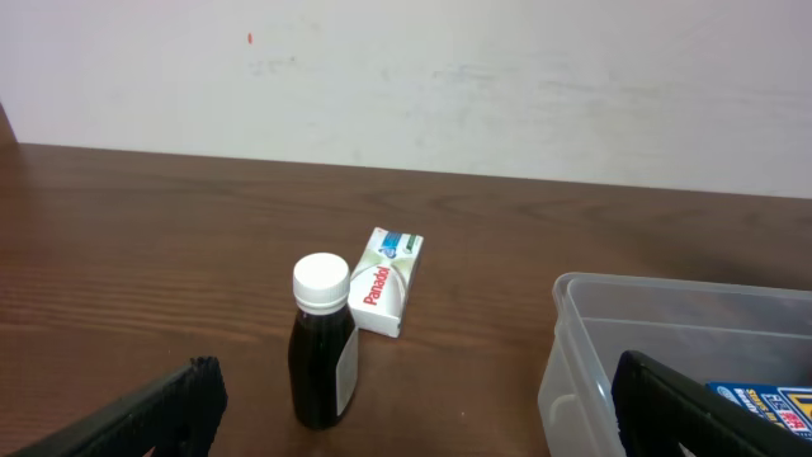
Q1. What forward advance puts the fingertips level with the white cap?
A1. approx. 11.5 cm

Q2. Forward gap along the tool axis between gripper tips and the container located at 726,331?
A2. approx. 13.9 cm

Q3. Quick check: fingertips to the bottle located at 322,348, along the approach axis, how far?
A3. approx. 10.1 cm

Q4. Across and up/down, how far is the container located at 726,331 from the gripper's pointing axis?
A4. right by 20.7 cm and down by 10.4 cm

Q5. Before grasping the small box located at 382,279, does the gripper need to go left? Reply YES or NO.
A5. YES

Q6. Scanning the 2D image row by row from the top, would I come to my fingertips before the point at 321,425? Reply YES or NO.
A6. YES

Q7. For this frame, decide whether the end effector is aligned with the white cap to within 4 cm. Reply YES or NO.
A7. NO

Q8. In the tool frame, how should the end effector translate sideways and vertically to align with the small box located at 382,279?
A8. left by 2.2 cm and down by 11.8 cm

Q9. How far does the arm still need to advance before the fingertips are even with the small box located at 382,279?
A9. approx. 22.1 cm

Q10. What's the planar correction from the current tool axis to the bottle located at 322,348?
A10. left by 4.6 cm and down by 8.4 cm

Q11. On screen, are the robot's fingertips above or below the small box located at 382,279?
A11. below

